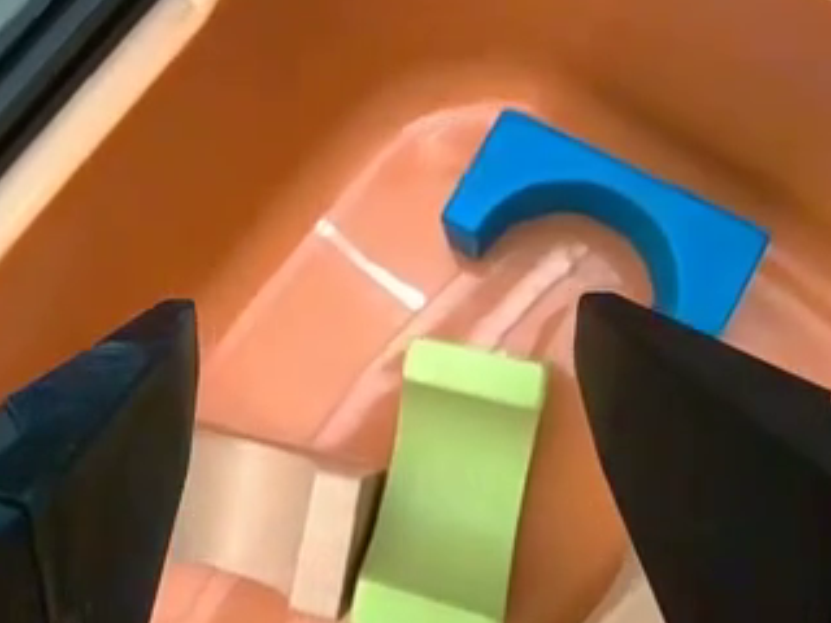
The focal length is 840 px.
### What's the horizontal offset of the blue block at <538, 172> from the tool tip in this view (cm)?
Close to 3.9 centimetres right.

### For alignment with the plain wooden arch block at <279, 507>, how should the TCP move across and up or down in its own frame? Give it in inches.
You'd move 0.6 inches left and 2.8 inches down.

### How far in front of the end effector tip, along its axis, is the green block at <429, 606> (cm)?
Roughly 3.3 centimetres.

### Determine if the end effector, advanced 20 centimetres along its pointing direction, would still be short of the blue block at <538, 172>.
no

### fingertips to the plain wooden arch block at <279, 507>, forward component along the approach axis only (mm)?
53 millimetres or so.

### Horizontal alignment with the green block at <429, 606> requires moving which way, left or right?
Right for the green block at <429, 606>.

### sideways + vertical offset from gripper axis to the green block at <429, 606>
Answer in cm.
Move the gripper 1.5 centimetres right and 7.7 centimetres down.

